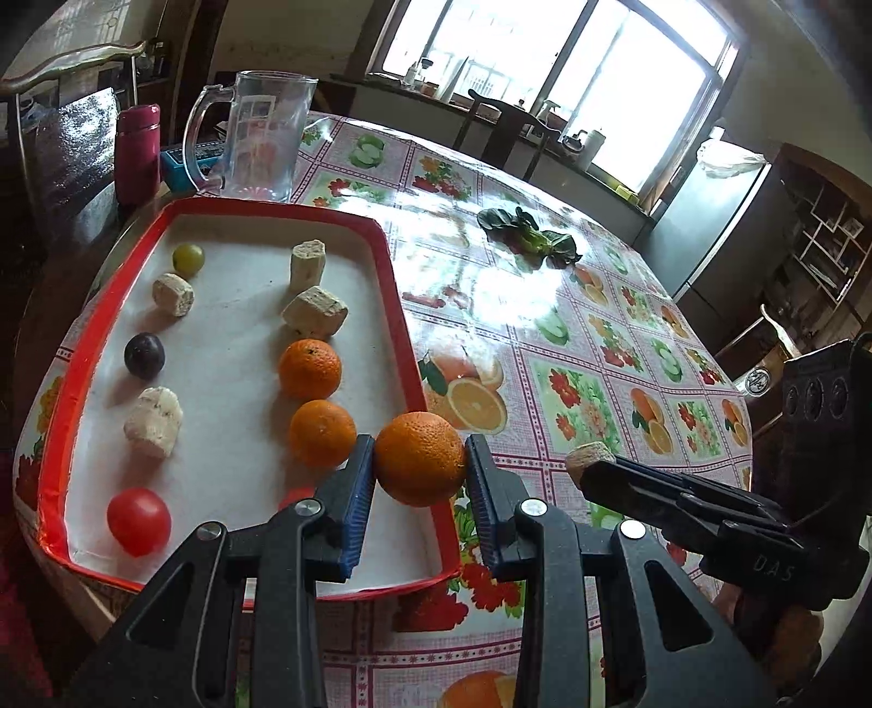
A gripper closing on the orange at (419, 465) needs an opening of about 3.0 centimeters.
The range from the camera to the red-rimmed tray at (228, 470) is 14.4 centimeters.
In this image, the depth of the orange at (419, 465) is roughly 10.1 centimeters.
